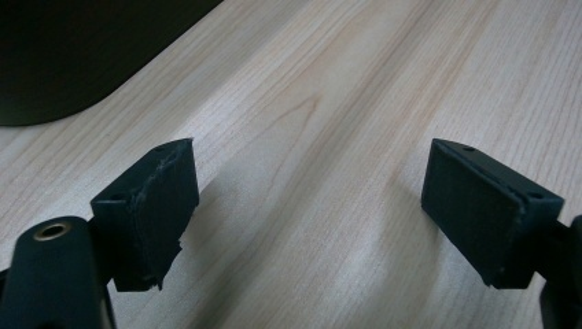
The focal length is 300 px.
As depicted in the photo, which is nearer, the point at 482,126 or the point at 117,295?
the point at 117,295

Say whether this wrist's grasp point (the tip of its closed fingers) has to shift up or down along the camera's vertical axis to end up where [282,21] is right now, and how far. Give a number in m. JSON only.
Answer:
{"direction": "up", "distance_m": 0.062}

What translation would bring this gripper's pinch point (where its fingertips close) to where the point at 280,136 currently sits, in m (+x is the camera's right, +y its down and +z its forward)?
(-0.009, -0.006, 0.005)

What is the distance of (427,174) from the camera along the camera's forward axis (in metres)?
0.091

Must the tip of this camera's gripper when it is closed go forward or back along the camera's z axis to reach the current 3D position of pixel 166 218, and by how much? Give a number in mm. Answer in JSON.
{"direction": "back", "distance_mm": 35}

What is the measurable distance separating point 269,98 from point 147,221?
0.071 metres

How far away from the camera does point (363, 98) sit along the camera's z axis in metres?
0.121

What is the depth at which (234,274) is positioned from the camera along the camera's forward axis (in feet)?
0.301

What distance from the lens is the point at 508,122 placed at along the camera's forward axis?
0.118 meters

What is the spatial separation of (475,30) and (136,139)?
6.16 inches

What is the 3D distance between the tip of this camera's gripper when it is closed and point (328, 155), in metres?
0.009

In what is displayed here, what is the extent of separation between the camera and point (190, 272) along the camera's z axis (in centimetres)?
9.2

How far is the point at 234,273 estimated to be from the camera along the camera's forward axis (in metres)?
0.092

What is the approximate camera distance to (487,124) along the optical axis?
0.385 ft

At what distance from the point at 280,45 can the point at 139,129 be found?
0.069 meters

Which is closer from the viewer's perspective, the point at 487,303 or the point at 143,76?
the point at 487,303

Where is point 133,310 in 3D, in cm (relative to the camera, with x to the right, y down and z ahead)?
(-4.6, 4.3, 8.7)

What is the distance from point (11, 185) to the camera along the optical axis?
102mm

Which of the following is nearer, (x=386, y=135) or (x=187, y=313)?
(x=187, y=313)

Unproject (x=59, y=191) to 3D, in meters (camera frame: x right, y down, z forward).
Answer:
(-0.080, 0.009, 0.101)

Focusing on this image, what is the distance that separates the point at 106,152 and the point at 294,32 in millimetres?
93

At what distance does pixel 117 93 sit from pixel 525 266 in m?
0.142

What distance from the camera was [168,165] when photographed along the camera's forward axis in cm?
7.5

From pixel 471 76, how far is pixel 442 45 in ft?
0.064

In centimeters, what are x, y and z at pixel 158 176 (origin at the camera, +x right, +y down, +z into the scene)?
(-3.1, 0.3, 7.0)
